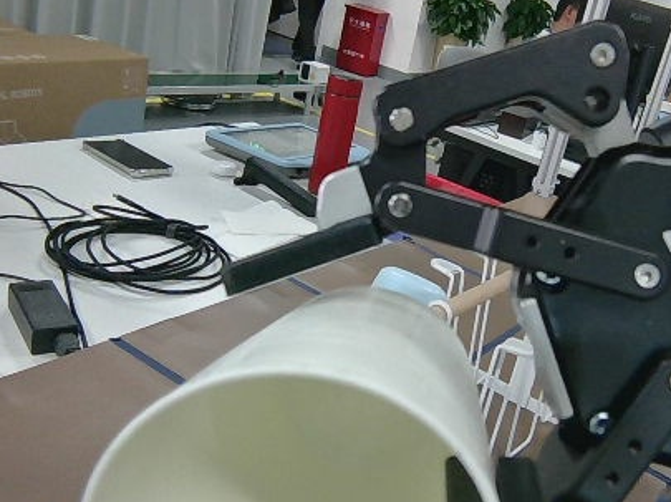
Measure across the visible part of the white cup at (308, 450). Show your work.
True size: about 7.9 cm
Opposite edges: (85, 495), (480, 416)
Apparent size = sqrt((480 - 85)^2 + (495 - 416)^2) = 403 px
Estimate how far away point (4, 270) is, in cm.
91.4
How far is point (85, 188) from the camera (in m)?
1.194
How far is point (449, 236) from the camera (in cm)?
17.1
